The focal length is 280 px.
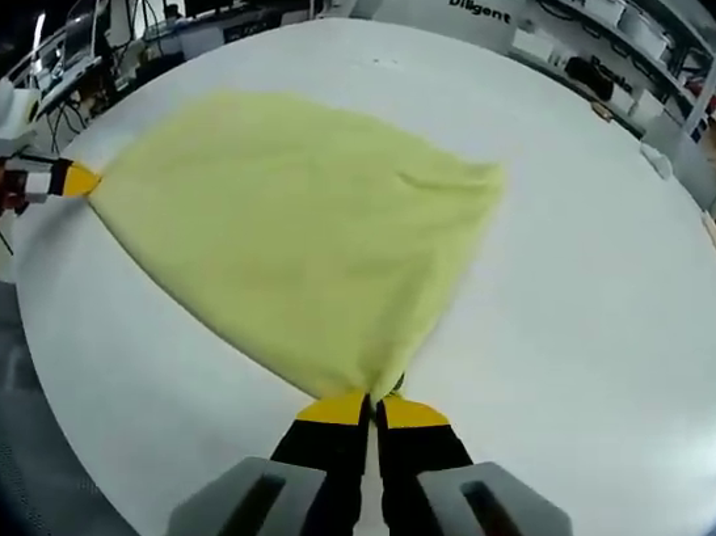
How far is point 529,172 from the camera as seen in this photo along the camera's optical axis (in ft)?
0.741

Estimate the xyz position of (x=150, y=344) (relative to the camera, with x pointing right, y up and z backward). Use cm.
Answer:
(-11.9, -4.3, -12.1)

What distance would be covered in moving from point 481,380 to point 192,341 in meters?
0.154

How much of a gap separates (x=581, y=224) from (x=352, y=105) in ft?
0.866

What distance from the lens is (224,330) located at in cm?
13.0

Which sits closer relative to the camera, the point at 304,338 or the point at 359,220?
the point at 304,338

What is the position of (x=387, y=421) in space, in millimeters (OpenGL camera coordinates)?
(10, -54, -86)

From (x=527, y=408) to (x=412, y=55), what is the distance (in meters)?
0.582

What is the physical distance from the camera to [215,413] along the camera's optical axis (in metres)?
0.108

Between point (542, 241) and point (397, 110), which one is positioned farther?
point (397, 110)

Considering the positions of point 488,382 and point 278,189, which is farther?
point 278,189

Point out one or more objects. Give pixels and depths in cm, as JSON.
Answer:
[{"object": "garment", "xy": [302, 229], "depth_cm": 16.2}]

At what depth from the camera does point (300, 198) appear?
17.7cm

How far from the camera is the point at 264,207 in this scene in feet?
0.566

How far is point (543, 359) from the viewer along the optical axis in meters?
0.130

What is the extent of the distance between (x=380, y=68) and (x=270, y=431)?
18.12 inches

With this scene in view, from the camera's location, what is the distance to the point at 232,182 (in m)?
0.186

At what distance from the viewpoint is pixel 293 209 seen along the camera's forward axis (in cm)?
17.2
